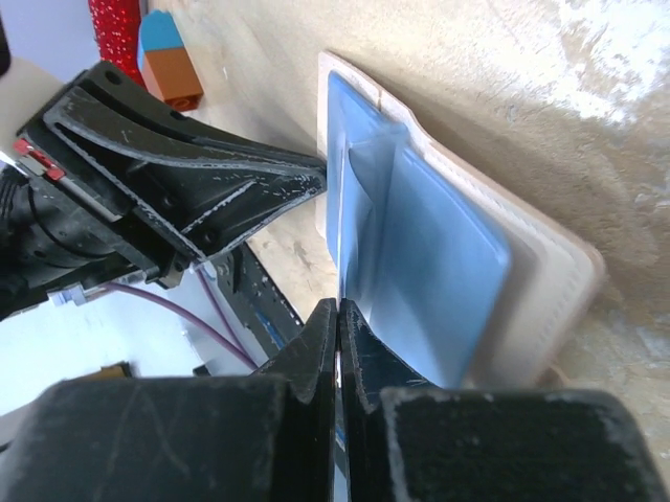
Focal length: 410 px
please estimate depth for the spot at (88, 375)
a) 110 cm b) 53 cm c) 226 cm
c) 226 cm
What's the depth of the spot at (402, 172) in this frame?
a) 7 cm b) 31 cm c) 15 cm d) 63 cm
c) 15 cm
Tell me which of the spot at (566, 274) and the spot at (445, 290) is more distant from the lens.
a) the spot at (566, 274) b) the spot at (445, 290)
b) the spot at (445, 290)
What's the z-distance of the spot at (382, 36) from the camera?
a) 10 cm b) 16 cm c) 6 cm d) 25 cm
b) 16 cm
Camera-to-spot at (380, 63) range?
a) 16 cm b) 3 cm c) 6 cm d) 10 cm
a) 16 cm
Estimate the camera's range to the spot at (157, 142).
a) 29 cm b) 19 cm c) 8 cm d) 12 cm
b) 19 cm
